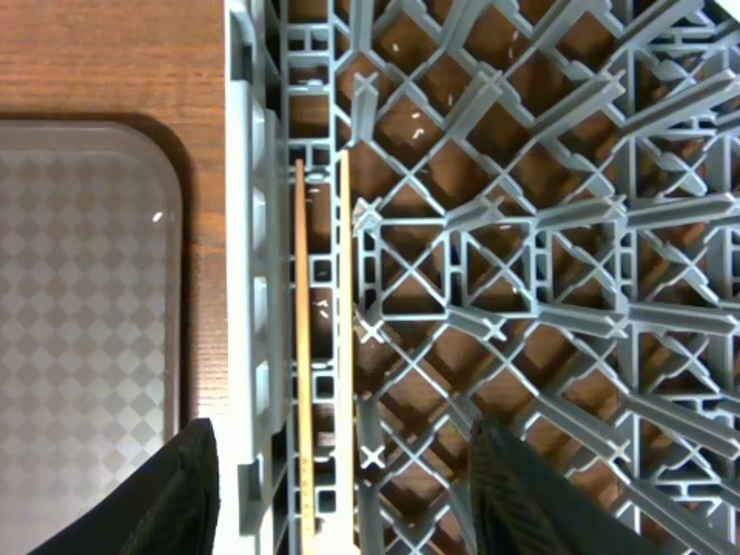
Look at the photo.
- Which one's nearer, pixel (384, 142) or pixel (173, 501)?
= pixel (173, 501)
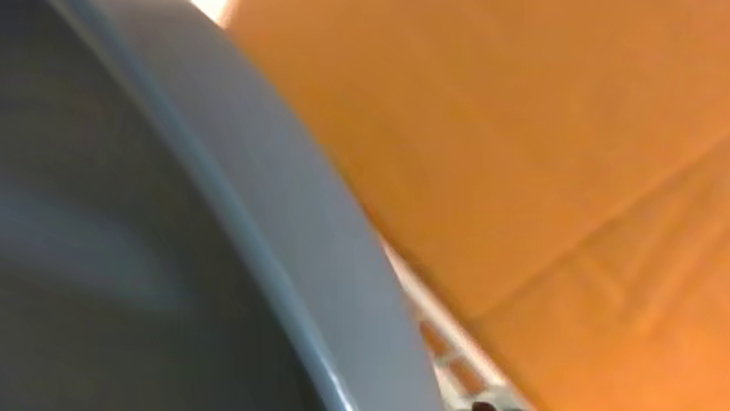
- Which one's nearer, pixel (579, 303) or pixel (113, 277)?
= pixel (113, 277)
